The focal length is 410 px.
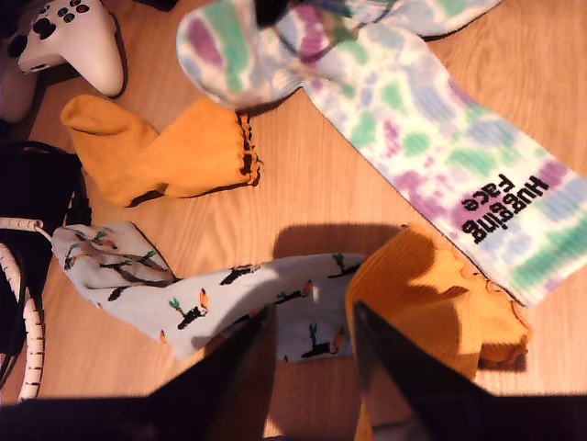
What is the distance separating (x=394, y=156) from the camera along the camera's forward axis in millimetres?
270

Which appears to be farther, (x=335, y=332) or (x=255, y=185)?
(x=255, y=185)

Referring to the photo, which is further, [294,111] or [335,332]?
[294,111]

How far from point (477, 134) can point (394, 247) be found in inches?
3.60

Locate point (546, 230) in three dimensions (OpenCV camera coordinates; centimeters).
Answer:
(13.4, 0.3, 22.8)

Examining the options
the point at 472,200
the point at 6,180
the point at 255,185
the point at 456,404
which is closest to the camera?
the point at 456,404

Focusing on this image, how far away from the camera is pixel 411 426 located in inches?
3.15

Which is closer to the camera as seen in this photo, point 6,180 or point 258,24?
point 258,24

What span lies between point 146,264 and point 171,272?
0.02 meters

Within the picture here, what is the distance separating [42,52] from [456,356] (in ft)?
1.37

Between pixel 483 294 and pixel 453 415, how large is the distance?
184mm

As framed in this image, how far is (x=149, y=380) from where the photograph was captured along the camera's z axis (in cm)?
29.8

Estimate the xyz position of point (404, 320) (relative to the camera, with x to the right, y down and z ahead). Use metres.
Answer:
(0.054, 0.048, 0.212)

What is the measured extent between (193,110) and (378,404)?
240 mm

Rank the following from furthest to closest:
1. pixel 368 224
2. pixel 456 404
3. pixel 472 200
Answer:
pixel 368 224
pixel 472 200
pixel 456 404

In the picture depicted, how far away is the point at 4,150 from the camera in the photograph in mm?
419

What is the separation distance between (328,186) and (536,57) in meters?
0.15

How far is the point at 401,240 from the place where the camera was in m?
0.23

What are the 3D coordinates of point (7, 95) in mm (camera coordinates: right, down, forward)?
(-287, -128, 408)

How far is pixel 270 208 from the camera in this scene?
0.30 m

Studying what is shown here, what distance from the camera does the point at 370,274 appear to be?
0.23 meters

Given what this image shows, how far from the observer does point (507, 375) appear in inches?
8.81

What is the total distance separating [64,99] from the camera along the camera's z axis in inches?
16.57
